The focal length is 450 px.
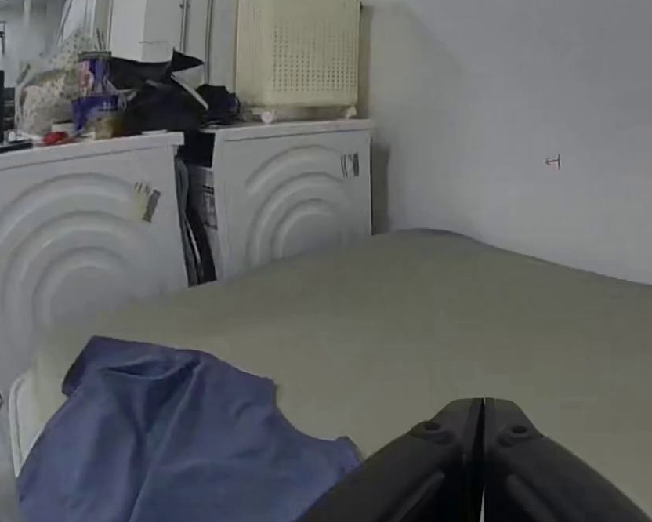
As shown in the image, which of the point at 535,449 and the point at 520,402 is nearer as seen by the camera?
the point at 535,449

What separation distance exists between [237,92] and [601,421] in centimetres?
141.0

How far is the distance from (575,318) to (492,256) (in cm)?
39.2

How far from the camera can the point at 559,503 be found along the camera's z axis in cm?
6.1

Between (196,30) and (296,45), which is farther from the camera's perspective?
(196,30)

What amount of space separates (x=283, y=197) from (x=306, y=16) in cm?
58.1

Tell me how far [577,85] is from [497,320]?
66.1 cm

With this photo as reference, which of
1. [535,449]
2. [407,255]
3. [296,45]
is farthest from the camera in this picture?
[296,45]

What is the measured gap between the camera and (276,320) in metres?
0.850

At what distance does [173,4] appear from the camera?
1.676 metres

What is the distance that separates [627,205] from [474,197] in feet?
1.569

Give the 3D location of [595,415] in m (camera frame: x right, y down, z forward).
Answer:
(0.336, 0.218, 0.490)

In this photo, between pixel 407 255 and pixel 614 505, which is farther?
pixel 407 255

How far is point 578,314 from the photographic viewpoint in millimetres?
765

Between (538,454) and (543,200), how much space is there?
117.4 cm

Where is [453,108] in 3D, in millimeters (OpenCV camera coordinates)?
(376, -470, 1273)

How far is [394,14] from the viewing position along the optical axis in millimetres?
1384

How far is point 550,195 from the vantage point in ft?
3.525

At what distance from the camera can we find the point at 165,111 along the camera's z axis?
3.549ft

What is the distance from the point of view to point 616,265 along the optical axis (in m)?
0.958

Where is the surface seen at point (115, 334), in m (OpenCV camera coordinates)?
(-0.408, 0.141, 0.810)

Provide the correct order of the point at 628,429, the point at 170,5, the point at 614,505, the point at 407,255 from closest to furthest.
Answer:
the point at 614,505 → the point at 628,429 → the point at 407,255 → the point at 170,5

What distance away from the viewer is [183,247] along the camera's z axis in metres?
1.106
